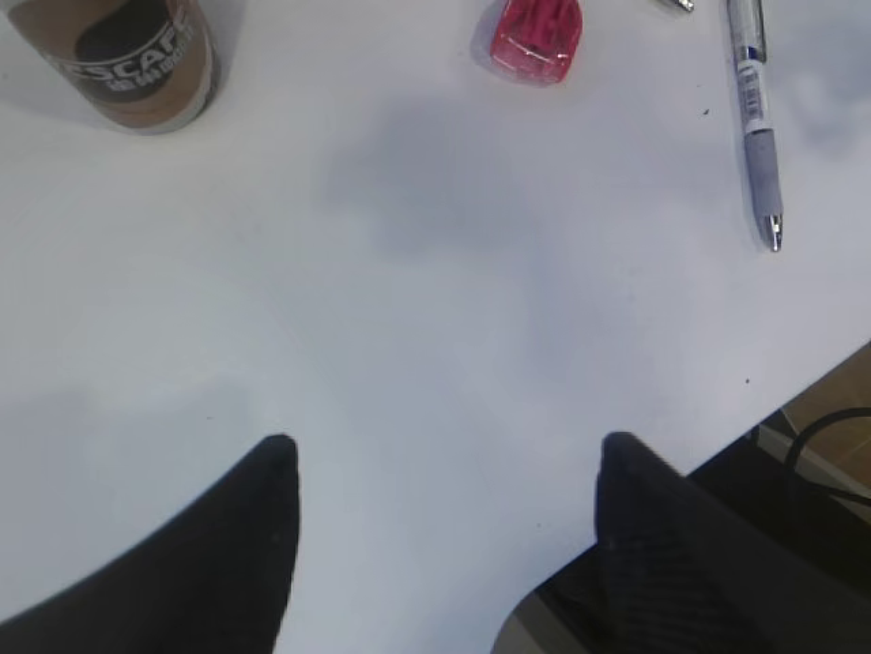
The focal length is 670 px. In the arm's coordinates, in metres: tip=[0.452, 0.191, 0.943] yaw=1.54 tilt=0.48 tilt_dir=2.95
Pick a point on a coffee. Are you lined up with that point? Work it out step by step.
Coffee: pixel (140, 57)
Going straight down, the gripper lands at: (410, 420)
Error right in the picture ≈ -0.096 m
Error up in the picture ≈ 0.127 m
Picture right, in the arm's axes = (cos(yaw), sin(yaw)) = (cos(1.54), sin(1.54)) = (0.031, 1.000)
Picture up, in the arm's axes = (-sin(yaw), cos(yaw)) = (-1.000, 0.031)
Move = error right × picture right + error up × picture up = -0.096 × (0.031, 1.000) + 0.127 × (-1.000, 0.031) = (-0.130, -0.092) m
Goal = tip + move = (0.452, 0.191) + (-0.130, -0.092) = (0.322, 0.099) m
Length of the move = √((-0.130)² + (-0.092)²) = 0.159 m
Lined up (within 0.02 m)? 0.159 ≥ 0.02, so no
